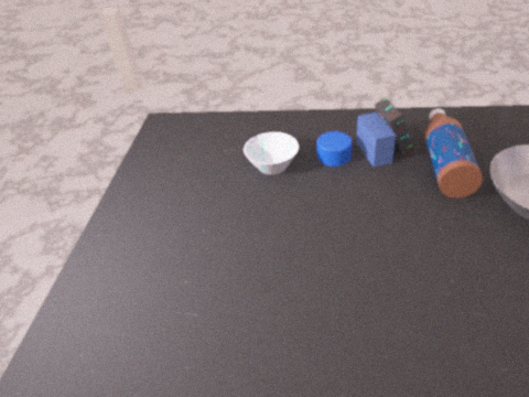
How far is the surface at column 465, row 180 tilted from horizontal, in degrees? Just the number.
90
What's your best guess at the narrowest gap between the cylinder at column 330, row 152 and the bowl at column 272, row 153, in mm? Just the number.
38
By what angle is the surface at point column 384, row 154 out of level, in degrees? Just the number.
90
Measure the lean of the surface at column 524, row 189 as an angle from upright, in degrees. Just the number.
90
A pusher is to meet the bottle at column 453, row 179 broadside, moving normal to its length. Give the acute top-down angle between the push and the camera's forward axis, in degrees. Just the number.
83
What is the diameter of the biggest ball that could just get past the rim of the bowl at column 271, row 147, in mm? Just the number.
94
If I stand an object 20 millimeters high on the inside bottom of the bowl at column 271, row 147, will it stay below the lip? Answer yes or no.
yes
